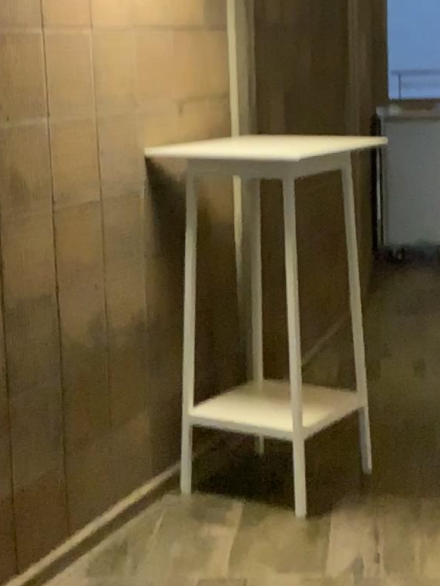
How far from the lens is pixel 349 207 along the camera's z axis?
14.2ft

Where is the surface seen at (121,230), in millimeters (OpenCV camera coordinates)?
(-308, -198, 3848)

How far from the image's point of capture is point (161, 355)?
4.14 m

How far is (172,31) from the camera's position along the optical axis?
4.08 metres

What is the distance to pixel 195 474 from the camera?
4.26m

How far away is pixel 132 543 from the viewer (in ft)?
12.4

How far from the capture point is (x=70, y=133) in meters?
3.56

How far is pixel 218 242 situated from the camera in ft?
14.2

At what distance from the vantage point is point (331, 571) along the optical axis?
346 cm

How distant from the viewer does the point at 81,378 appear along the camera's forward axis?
12.2ft
